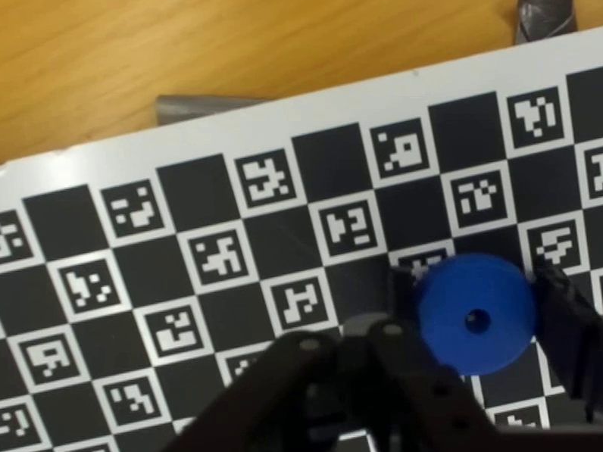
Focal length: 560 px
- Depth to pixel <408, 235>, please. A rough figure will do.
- Pixel <408, 235> lies at roughly 16 centimeters from the camera.
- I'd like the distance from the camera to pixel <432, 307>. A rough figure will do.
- From the lens, pixel <432, 307> is about 16 centimeters away.
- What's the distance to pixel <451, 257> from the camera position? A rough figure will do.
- Pixel <451, 257> lies at roughly 16 centimeters from the camera.
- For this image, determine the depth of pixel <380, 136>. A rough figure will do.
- Along the camera's viewing axis, pixel <380, 136> is 16 centimeters out.
